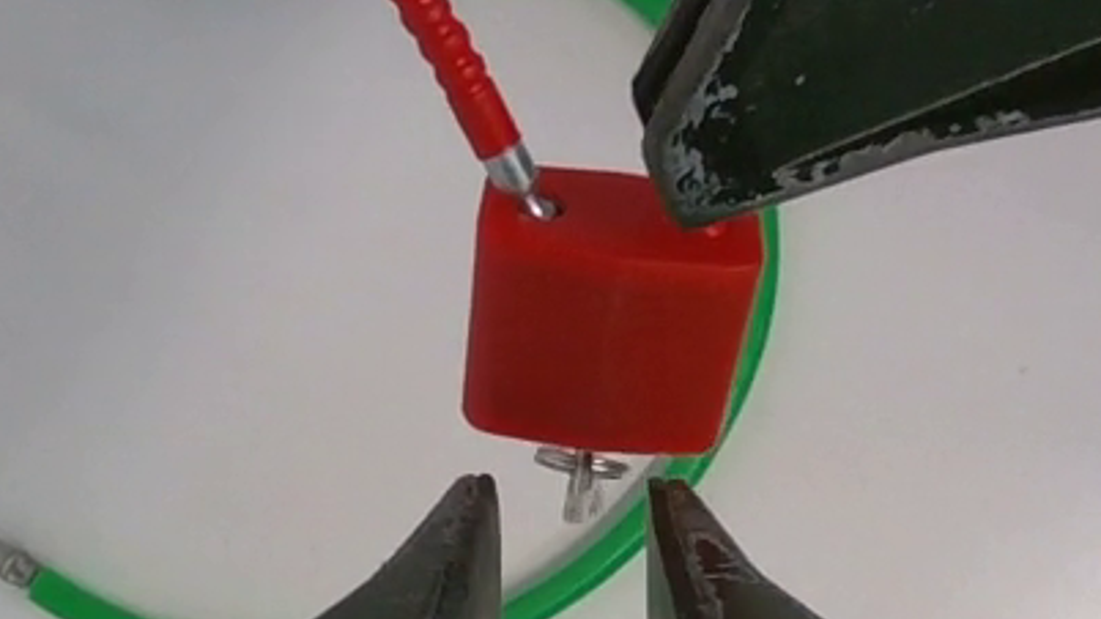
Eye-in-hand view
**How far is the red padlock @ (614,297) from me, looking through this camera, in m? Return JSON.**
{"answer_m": 0.135}

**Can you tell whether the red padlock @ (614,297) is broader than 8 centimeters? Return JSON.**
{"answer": false}

